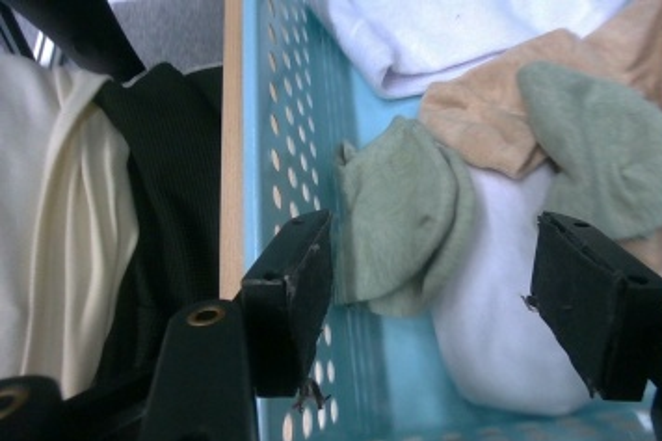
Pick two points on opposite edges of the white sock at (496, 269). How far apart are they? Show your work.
Actual size ≈ 10.2 cm
Edge pixels: (480, 172), (520, 412)
Size in pixels = √((520 - 480)² + (412 - 172)²) = 243 px
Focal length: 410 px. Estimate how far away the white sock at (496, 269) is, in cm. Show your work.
Depth = focal length · actual size / size in pixels = 410 · 10.2 / 243 = 17.2 cm
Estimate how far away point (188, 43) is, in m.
1.056
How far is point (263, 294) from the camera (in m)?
0.070
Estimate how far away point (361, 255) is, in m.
0.175
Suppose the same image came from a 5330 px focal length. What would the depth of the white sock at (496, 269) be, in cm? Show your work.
Depth = focal length · actual size / size in pixels = 5330 · 10.2 / 243 = 223.7 cm
